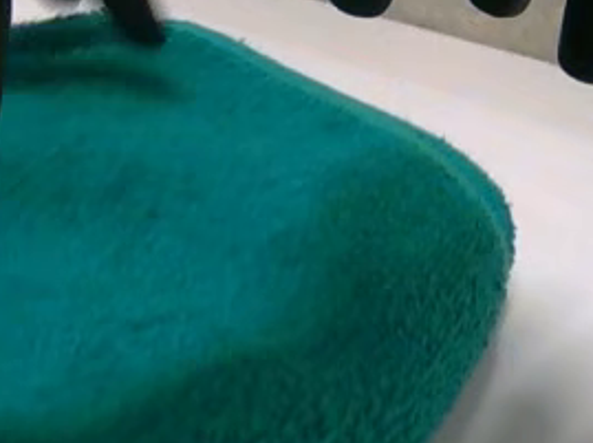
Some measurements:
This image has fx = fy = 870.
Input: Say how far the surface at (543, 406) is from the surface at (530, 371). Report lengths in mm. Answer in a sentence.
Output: I'd say 16 mm.
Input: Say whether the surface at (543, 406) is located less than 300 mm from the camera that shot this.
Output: Yes.
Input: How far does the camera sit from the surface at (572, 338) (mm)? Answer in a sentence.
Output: That's 257 mm.
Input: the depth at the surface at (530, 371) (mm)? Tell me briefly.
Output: 238 mm.
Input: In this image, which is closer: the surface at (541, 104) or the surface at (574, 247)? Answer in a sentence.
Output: It looks like the surface at (574, 247) is nearer.
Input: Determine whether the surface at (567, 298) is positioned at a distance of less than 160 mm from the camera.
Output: No.
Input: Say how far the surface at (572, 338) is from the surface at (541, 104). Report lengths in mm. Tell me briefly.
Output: roughly 325 mm
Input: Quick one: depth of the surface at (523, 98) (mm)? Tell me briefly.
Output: Roughly 570 mm.
